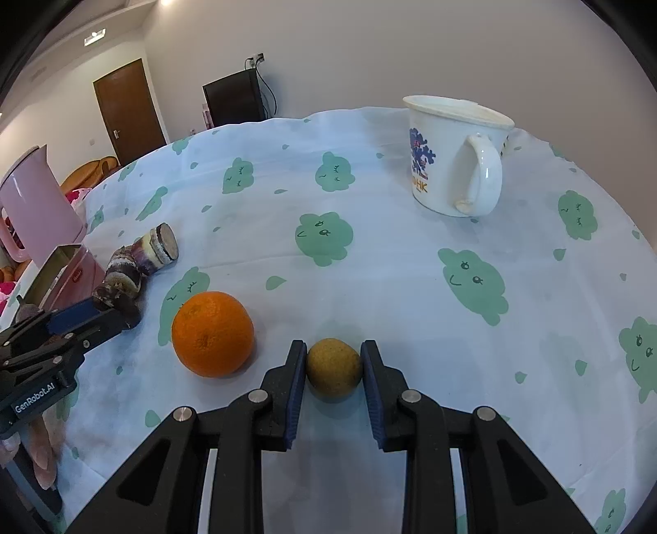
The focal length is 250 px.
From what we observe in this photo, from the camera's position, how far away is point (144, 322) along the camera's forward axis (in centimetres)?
15.3

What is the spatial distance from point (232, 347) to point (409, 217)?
17.0 centimetres

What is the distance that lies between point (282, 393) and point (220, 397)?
0.200ft

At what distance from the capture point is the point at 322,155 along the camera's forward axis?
270mm

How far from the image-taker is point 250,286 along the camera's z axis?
166 millimetres

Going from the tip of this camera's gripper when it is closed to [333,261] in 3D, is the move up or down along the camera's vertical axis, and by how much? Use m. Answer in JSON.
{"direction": "up", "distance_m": 0.052}

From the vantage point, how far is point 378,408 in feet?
0.246

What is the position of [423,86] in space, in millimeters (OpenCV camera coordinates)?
(403, -871, 809)

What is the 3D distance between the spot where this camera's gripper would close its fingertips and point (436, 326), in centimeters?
6.0

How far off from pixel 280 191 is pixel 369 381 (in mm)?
221

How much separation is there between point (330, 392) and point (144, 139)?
4.594 metres

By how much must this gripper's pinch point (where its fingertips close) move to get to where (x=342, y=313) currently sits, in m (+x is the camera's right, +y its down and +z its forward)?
(0.005, -0.019, 0.017)

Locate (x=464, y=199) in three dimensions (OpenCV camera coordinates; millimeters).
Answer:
(110, -70, 180)

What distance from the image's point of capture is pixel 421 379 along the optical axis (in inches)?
4.56

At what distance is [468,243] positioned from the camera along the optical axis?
17.7cm

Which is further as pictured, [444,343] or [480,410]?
[444,343]

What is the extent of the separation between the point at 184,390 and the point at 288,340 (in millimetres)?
71

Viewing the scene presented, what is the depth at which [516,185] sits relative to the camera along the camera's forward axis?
20.3 centimetres

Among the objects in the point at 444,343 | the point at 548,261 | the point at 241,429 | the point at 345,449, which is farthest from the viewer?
the point at 548,261

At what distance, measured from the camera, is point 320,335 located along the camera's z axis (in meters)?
0.138

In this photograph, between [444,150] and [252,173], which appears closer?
[444,150]

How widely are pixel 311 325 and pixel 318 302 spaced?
17 mm

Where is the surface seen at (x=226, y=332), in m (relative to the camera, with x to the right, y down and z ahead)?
(-0.050, 0.024, 0.111)

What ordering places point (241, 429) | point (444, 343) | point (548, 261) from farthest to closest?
point (548, 261)
point (444, 343)
point (241, 429)

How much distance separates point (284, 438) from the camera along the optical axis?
65 mm

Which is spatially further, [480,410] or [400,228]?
[400,228]

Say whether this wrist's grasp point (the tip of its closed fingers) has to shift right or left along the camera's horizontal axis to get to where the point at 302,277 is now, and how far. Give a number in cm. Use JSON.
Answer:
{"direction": "left", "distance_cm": 2.1}
